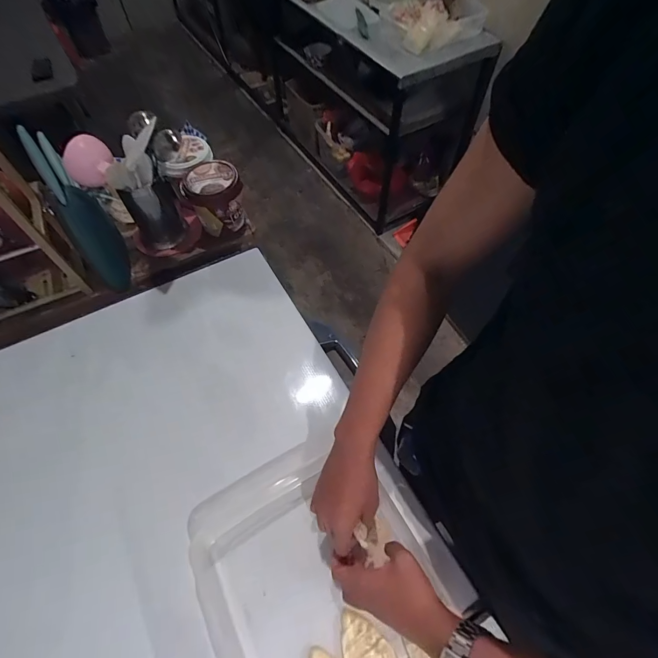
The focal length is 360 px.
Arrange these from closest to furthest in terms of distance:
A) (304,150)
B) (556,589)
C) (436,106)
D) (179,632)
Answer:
(556,589)
(179,632)
(436,106)
(304,150)

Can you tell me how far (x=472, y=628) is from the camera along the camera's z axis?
0.383m

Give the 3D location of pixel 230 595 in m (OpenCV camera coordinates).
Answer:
(-0.143, 0.388, 0.522)

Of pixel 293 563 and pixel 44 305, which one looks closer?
pixel 293 563

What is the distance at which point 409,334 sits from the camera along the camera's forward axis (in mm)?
469

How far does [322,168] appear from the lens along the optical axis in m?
2.121

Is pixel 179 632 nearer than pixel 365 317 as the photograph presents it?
Yes

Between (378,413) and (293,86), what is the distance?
7.549 ft

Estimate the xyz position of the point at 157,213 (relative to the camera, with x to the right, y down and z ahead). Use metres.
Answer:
(-0.415, -0.278, 0.866)

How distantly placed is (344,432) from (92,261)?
673 mm

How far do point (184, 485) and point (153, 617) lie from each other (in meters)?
0.185

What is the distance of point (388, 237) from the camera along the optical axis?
1.965 m

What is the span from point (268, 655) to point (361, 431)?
1.069ft

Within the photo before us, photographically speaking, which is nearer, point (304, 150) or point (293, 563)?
point (293, 563)

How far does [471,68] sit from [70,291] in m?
1.630

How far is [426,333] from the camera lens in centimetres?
47.6

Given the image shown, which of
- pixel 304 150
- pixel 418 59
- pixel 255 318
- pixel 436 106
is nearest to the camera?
pixel 255 318

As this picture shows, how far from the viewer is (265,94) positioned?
95.26 inches

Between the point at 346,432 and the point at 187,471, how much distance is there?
12.94 inches

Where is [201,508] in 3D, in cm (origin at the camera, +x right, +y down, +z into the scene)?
(-20.0, 28.3, 56.4)

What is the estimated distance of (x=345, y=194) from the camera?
2110 mm

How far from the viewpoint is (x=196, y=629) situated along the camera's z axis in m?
0.541

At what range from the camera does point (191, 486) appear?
2.090ft
